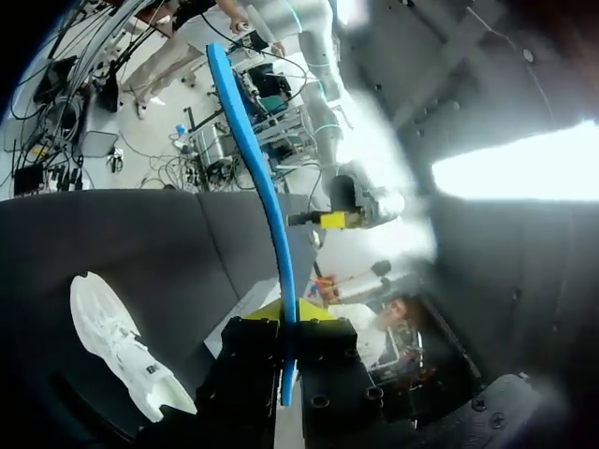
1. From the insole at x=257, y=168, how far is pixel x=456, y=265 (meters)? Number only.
4.84
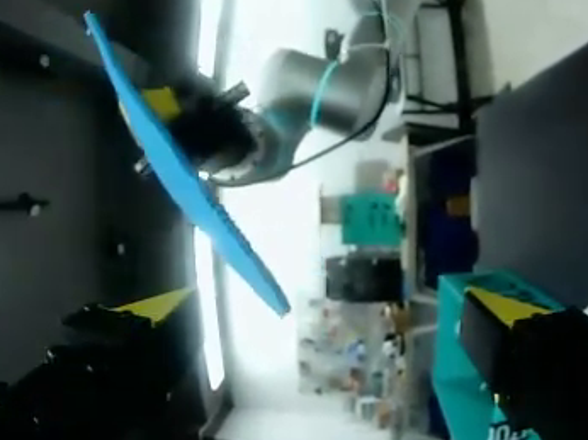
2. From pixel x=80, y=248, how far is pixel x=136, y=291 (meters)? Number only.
0.87
